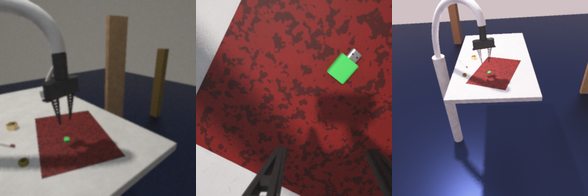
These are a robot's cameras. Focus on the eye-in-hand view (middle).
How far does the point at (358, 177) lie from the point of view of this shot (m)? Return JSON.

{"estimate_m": 0.206}

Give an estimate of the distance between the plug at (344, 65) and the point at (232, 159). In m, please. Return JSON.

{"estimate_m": 0.149}

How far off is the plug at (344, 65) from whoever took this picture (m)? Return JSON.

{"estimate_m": 0.154}

